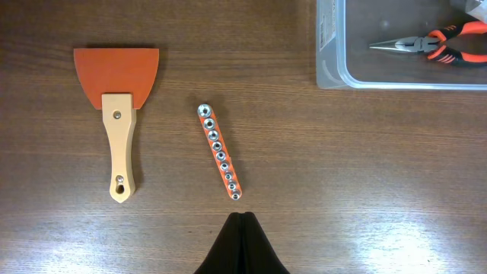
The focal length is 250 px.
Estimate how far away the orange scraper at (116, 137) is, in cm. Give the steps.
Real size: about 17.8 cm
Opposite edges: (116, 49), (116, 200)
Apparent size = 200 - 49 = 151 px
Depth = focal length * real size / apparent size = 250 * 17.8 / 151 = 29.5 cm
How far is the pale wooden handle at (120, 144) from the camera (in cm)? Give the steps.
Real size: about 12.7 cm
Opposite edges: (117, 93), (125, 200)
Apparent size = sqrt((125 - 117)^2 + (200 - 93)^2) = 107 px
Depth = focal length * real size / apparent size = 250 * 12.7 / 107 = 29.7 cm
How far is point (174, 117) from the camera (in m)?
0.305
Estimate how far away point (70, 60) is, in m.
0.297
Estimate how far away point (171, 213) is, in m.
0.312
